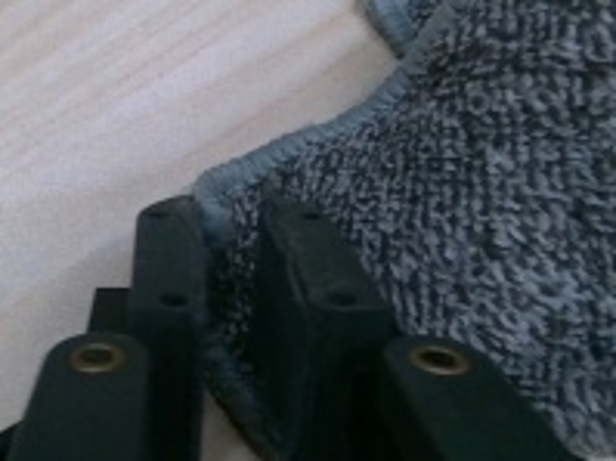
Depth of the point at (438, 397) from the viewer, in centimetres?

6.8 cm.

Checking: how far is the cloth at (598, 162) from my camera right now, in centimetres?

9.0 cm.

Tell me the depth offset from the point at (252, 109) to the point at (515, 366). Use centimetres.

-3.5 cm.

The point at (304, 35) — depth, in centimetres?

13.5 cm.

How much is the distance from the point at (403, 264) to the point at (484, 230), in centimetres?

1.1 cm.

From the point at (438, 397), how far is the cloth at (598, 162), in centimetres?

4.0 cm.

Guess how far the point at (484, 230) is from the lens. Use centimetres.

9.2 cm.

